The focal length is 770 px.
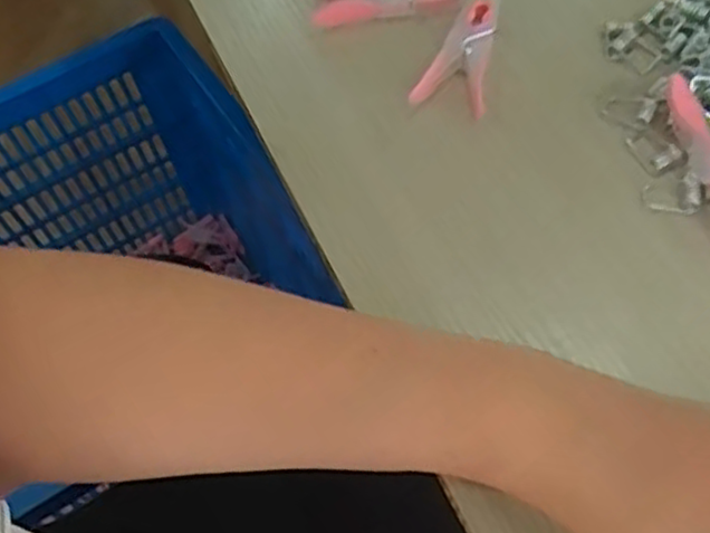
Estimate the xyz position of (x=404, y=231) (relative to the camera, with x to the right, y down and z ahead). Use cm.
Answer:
(2.2, -1.5, 33.6)

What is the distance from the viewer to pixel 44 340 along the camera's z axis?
0.248 meters

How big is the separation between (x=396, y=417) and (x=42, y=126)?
0.819 m

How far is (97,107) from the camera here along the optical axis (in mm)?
943

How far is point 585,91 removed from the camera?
1.205 ft

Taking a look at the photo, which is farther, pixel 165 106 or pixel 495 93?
pixel 165 106

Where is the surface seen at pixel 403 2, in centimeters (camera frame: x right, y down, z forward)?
(2.5, -13.5, 39.7)

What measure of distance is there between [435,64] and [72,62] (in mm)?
632

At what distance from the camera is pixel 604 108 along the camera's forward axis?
356 millimetres

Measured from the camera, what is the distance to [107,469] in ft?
0.903

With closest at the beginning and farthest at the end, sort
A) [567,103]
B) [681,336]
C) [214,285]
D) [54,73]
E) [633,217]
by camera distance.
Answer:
[214,285] → [681,336] → [633,217] → [567,103] → [54,73]

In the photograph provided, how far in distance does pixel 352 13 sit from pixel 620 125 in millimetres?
146

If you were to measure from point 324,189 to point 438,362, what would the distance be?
0.428 feet

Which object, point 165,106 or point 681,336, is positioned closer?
point 681,336

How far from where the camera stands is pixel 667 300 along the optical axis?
31.0cm

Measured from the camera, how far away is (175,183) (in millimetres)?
1131

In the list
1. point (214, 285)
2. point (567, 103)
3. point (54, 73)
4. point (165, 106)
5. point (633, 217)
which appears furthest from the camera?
point (165, 106)

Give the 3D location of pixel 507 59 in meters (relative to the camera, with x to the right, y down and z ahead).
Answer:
(0.074, -0.101, 0.376)

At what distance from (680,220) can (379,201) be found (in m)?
0.130

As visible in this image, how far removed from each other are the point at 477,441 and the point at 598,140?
17.9cm

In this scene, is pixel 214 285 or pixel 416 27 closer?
pixel 214 285

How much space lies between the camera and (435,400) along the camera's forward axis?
0.236 meters

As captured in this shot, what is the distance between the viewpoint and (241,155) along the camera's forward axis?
1090mm
